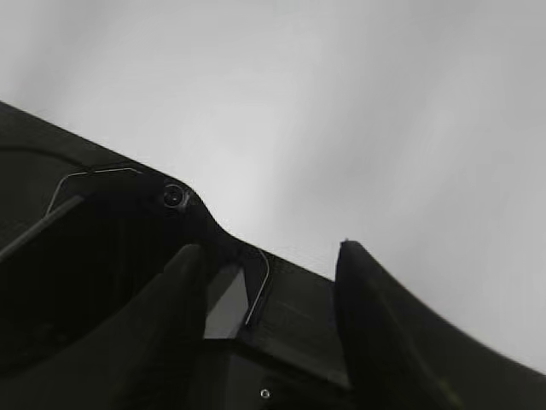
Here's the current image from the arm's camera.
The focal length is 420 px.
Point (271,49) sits 33 centimeters from the camera.
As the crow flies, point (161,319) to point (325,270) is 27 centimeters.
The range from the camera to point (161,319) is 8 centimeters.
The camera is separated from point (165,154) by 35 centimeters.
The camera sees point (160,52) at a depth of 34 centimeters.
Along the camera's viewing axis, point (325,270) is 34 centimeters out.
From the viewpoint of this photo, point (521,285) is 32 centimeters away.
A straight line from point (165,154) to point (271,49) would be 12 centimeters long.
